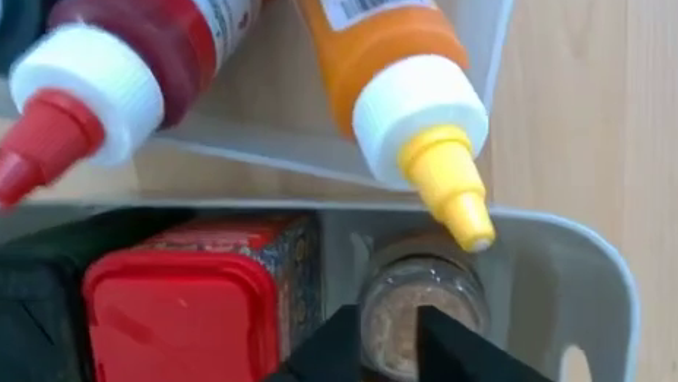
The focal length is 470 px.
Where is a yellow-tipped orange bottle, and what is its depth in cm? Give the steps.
Pixel: (406, 106)
Endpoints: (341, 127), (468, 81)
Size in pixels = √((468 − 341)² + (127 − 81)²) = 135 px
True size ≈ 2.9 cm
Depth = focal length × true size ÷ size in pixels = 470 × 2.9 ÷ 135 = 10.1 cm
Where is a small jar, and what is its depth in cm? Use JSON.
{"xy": [423, 275], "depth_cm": 12.7}
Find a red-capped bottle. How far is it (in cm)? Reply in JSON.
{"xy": [108, 79], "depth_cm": 9.6}
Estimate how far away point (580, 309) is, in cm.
12.1
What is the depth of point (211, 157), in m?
0.187
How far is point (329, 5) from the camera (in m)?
0.112
